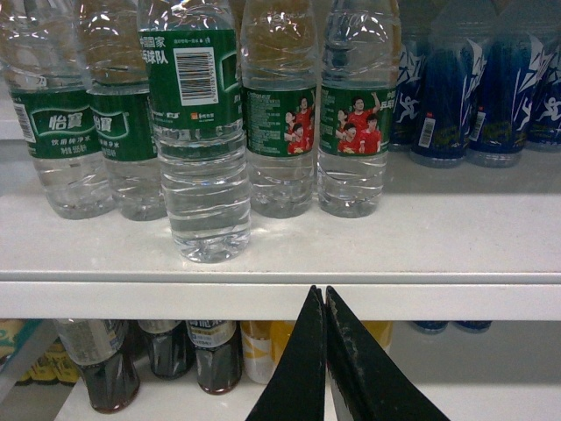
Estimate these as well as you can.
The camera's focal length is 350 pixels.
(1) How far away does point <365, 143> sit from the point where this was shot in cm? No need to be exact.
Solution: In this image, the depth of point <365, 143> is roughly 29 cm.
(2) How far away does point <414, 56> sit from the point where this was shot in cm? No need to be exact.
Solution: In this image, the depth of point <414, 56> is roughly 43 cm.
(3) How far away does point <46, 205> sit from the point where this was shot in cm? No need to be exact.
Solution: In this image, the depth of point <46, 205> is roughly 35 cm.
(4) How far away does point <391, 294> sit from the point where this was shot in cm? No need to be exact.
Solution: In this image, the depth of point <391, 294> is roughly 26 cm.
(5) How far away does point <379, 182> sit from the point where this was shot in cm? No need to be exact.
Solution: In this image, the depth of point <379, 182> is roughly 32 cm.
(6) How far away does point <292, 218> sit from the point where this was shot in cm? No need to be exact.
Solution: In this image, the depth of point <292, 218> is roughly 33 cm.
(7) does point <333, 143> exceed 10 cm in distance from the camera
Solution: Yes
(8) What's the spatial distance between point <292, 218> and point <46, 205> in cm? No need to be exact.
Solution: The real-world distance between point <292, 218> and point <46, 205> is approximately 25 cm.
